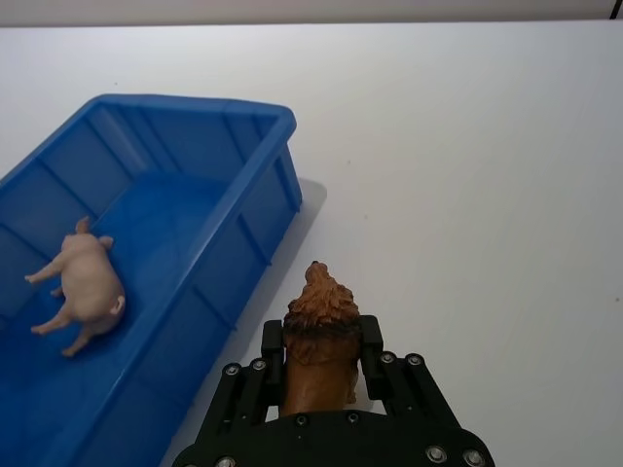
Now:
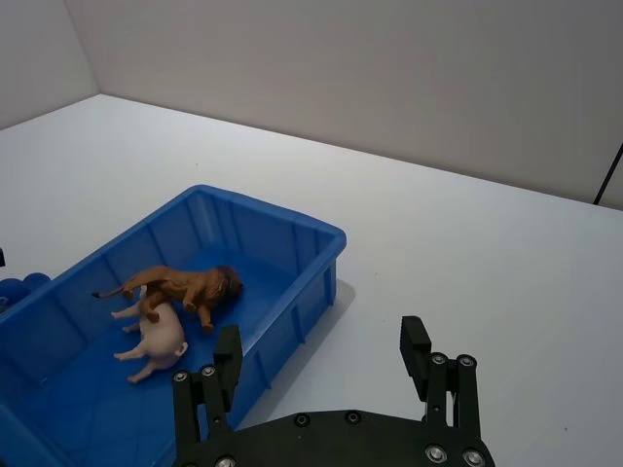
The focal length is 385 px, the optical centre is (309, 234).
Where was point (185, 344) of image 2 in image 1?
[121, 299]
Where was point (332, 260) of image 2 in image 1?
[280, 148]
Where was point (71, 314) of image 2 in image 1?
out of view
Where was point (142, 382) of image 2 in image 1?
[80, 354]
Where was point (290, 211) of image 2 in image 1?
[218, 100]
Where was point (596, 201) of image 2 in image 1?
[613, 15]
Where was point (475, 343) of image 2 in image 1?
[485, 220]
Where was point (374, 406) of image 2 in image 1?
hidden
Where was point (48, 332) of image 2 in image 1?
out of view
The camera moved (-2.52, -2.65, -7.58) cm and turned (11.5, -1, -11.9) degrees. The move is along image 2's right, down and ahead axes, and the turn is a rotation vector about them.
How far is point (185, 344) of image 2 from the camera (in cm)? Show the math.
Same point in image 1: (121, 299)
Lens distortion: small
Corrected for the turn = (121, 299) rotated by (-11.5, 1, 11.9) degrees = (103, 339)
Shift in x = 103 − 185 = -82 px
Pixels from centre = 103 − 309 = -206 px
Depth = (focal length × move right − pixels from centre × move ahead) ÷ shift = (385 × (-2.52) − (-206) × (-7.58)) ÷ (-82) = (-970.2 − 1561.48) ÷ (-82) = -2531.68 ÷ (-82) = 30.9 cm
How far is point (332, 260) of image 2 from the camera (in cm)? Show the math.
Same point in image 1: (280, 148)
Lens distortion: small
Corrected for the turn = (280, 148) rotated by (-11.5, 1, 11.9) degrees = (297, 223)
Shift in y = 223 − 260 = -37 px
Pixels from centre = 223 − 234 = -11 px
Depth = (focal length × move down − pixels from centre × move ahead) ÷ shift = (385 × (-2.65) − (-11) × (-7.58)) ÷ (-37) = (-1020.25 − 83.38) ÷ (-37) = -1103.63 ÷ (-37) = 29.8 cm
